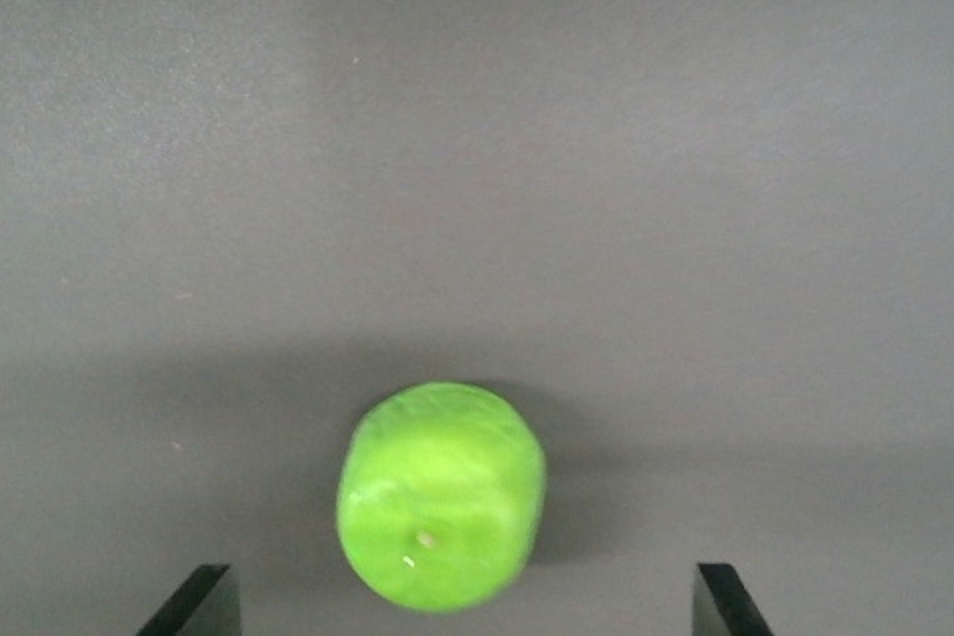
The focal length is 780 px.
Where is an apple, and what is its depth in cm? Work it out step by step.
Pixel: (443, 497)
Edges: (418, 611), (463, 384)
Span in the image = √((463 − 418)² + (611 − 384)²) = 231 px
True span ≈ 7.4 cm
Distance = focal length × true span ÷ span in the image = 780 × 7.4 ÷ 231 = 25.0 cm
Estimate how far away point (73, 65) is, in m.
0.289
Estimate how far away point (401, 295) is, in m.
0.298
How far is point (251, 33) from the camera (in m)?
0.284
